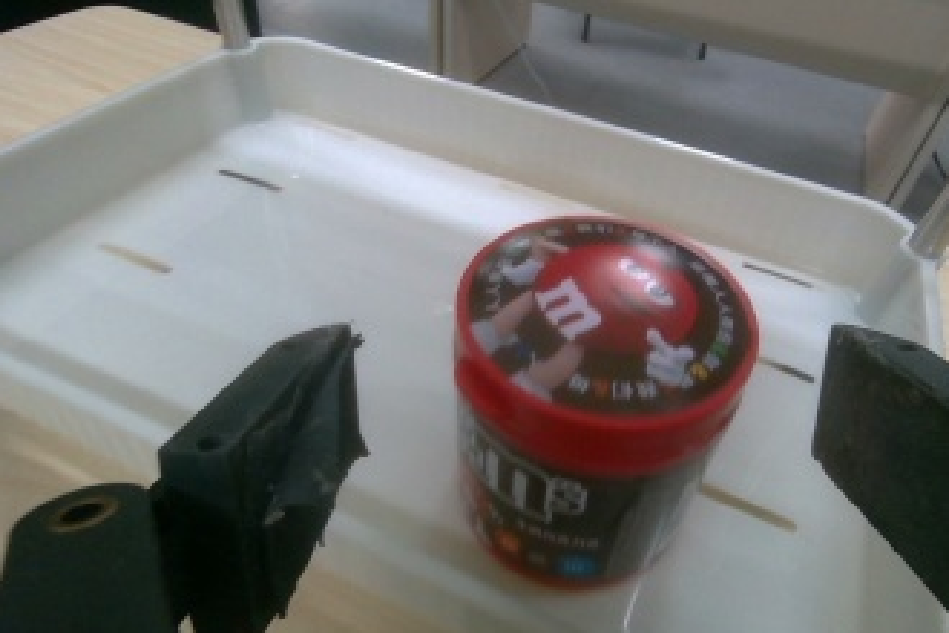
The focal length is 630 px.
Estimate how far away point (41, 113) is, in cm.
37.8
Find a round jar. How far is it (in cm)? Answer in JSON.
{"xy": [596, 404], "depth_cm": 11.3}
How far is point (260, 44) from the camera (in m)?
0.30
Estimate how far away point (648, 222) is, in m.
0.29
